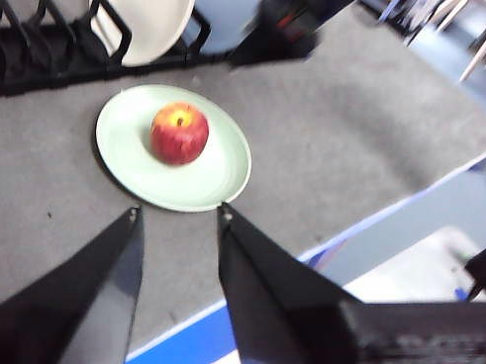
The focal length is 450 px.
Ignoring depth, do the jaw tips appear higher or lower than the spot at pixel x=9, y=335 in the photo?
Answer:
In the photo, the jaw tips appear higher than the spot at pixel x=9, y=335.
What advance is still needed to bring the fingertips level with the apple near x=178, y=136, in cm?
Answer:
35.9 cm in the pointing direction.
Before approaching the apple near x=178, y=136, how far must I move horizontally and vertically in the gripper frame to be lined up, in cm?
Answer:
The alignment correction needed for the apple near x=178, y=136 in the gripper frame is 0.2 cm to the left and 11.6 cm down.
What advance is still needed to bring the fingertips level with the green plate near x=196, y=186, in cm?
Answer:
36.7 cm in the pointing direction.
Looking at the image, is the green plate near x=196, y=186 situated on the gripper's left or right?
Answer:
right
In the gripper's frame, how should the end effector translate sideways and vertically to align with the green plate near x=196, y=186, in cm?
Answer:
The gripper should go 1.9 cm to the right and 18.5 cm down.
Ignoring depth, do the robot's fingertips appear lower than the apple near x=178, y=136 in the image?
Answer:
Yes.
